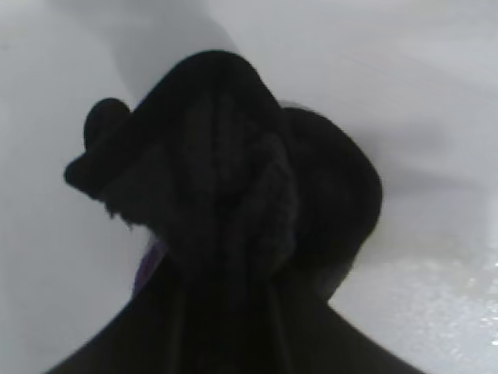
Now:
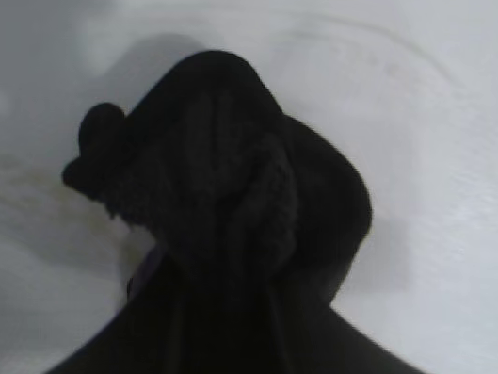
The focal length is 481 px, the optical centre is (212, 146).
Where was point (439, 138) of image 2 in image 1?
out of view
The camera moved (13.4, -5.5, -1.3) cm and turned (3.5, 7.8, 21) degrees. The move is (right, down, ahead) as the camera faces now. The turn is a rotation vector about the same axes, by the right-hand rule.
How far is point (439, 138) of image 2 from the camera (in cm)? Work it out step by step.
Same point in image 1: out of view, so can't triangulate
Depth by eye ≈ 14.7 cm
